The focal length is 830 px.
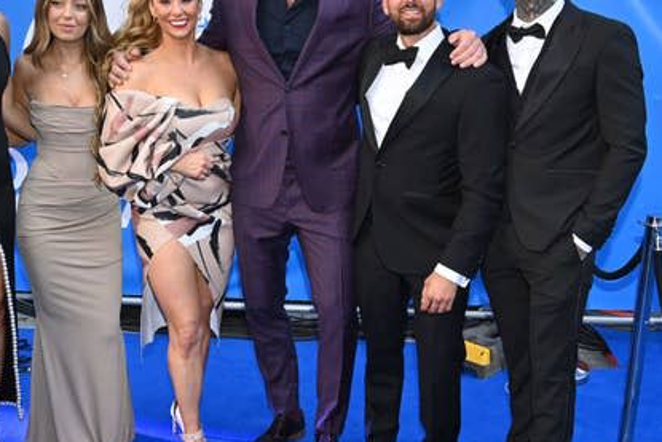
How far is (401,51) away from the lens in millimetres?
2872

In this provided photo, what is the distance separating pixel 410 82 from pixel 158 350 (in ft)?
8.34

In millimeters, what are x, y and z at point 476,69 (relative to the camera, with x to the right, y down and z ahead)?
(476, -499, 2751)

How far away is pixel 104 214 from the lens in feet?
10.7

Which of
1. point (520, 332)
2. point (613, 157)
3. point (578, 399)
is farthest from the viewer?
point (578, 399)

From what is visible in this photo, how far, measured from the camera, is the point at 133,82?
3.03 m

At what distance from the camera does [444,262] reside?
2.82 m

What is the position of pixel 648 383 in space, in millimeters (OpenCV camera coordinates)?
(1668, 857, 4460)

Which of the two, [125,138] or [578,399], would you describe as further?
[578,399]

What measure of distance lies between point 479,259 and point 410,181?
35cm

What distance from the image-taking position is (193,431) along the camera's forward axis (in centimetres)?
328

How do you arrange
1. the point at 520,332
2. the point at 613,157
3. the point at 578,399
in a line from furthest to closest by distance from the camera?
the point at 578,399 > the point at 520,332 > the point at 613,157

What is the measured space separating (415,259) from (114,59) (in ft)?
4.37

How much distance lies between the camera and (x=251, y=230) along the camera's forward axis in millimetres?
3190

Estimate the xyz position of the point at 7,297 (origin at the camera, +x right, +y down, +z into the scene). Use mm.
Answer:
(-1191, 282, 2974)

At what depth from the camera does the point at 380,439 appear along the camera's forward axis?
10.8 feet

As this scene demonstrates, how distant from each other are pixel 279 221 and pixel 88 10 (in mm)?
1063

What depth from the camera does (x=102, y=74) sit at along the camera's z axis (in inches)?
121

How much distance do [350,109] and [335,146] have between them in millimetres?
154

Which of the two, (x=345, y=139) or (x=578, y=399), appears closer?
(x=345, y=139)

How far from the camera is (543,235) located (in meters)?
2.75

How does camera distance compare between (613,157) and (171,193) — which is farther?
(171,193)

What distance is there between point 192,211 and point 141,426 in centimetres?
123
